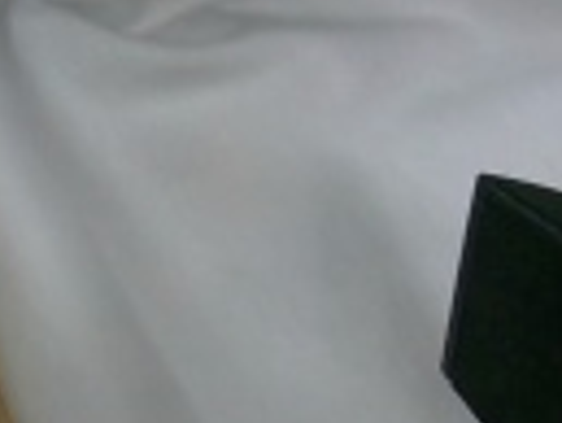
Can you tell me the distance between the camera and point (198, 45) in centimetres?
17.5

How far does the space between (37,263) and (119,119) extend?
0.030 meters

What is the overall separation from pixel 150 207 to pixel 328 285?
0.107ft

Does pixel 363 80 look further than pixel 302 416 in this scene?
Yes

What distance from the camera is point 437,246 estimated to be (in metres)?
0.173

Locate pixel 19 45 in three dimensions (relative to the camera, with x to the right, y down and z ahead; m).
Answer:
(-0.046, -0.030, 0.163)

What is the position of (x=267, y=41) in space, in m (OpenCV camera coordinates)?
(-0.003, -0.032, 0.180)

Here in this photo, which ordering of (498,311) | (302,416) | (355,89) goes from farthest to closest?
(355,89) → (302,416) → (498,311)

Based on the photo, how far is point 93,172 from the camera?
0.161 meters

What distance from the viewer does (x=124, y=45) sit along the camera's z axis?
0.559 feet

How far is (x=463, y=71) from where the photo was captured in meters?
0.190

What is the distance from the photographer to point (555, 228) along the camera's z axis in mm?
92

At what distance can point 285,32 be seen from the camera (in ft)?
0.595

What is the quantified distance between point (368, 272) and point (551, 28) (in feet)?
0.205

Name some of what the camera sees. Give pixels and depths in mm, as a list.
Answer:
- white cloth (333,255): 170 mm

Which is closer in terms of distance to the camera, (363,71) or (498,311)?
(498,311)

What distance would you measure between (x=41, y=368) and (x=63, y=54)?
0.056 meters

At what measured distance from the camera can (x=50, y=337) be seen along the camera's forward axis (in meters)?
0.150
